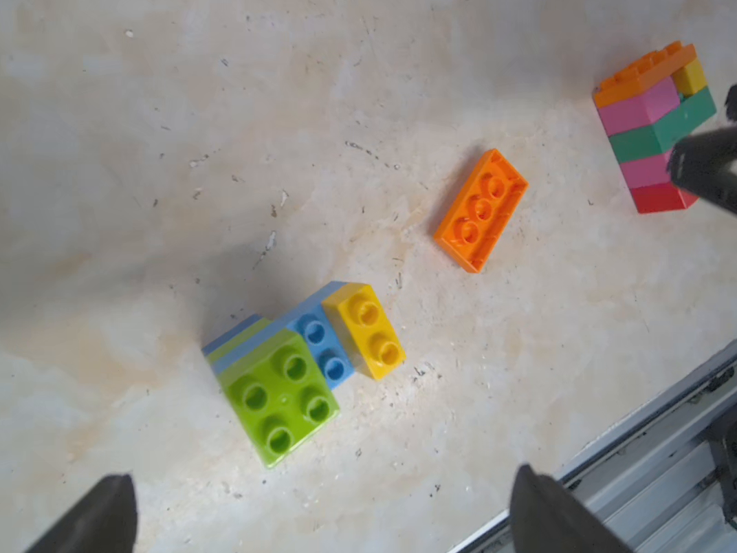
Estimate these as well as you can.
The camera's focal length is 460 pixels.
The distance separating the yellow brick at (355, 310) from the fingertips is 8 cm.
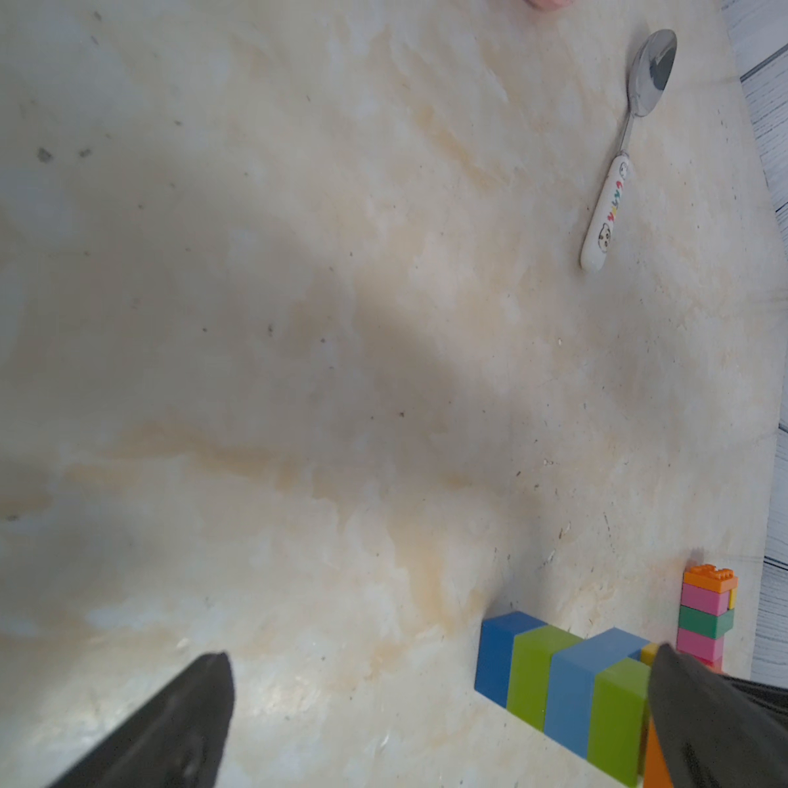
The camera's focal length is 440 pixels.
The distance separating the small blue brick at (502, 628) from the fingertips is 12 cm.
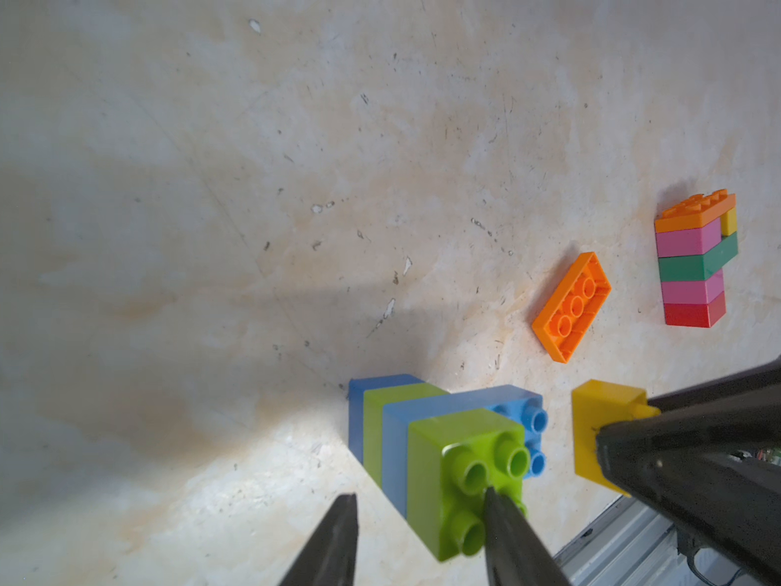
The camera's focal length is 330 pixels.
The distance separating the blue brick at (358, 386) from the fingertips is 6 cm.
